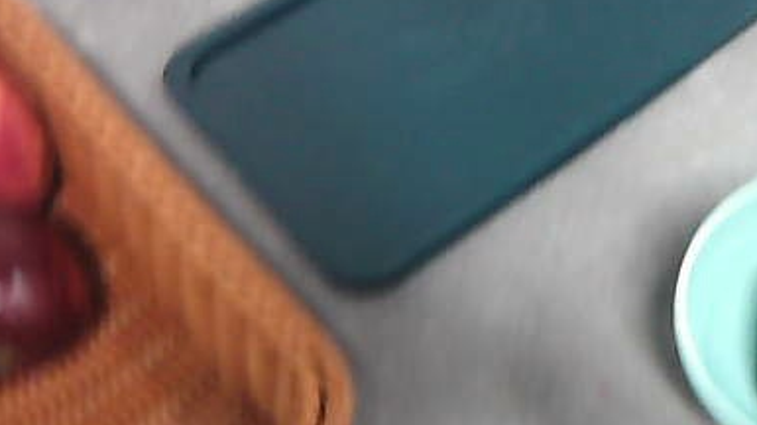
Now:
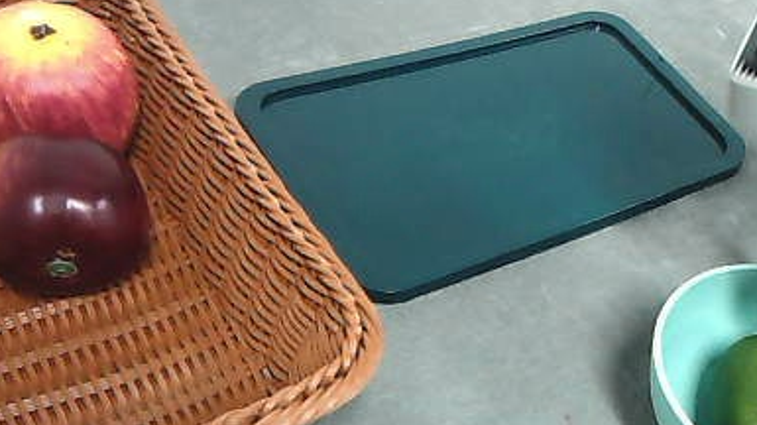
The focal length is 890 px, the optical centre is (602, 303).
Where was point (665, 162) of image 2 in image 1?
[680, 16]
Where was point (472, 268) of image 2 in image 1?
[465, 226]
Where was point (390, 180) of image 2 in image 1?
[355, 130]
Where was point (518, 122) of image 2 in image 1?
[492, 10]
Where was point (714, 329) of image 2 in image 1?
out of view
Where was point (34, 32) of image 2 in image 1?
out of view
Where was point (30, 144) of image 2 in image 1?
out of view
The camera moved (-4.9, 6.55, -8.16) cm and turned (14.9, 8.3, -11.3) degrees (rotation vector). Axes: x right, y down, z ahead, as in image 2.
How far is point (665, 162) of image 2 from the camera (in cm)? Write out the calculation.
Same point in image 1: (680, 16)
Lens distortion: small
Without the rotation = (680, 16) rotated by (-14.9, -8.3, 11.3) degrees = (580, 264)
Parallax in y = 264 - 162 = 102 px
Pixels from centre = 264 - 303 = -39 px
Depth = (focal length * move down - pixels from centre * move ahead) / parallax = (890 * 6.55 - (-39) * (-8.16)) / 102 = (5829.5 - 318.24) / 102 = 5511.26 / 102 = 54.0 cm
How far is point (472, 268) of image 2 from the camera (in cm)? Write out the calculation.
Same point in image 1: (465, 226)
Lens distortion: small
Without the rotation = (465, 226) rotated by (-14.9, -8.3, 11.3) degrees = (323, 420)
Parallax in y = 420 - 268 = 152 px
Pixels from centre = 420 - 303 = 117 px
Depth = (focal length * move down - pixels from centre * move ahead) / parallax = (890 * 6.55 - 117 * (-8.16)) / 152 = (5829.5 - (-954.72)) / 152 = 6784.22 / 152 = 44.6 cm
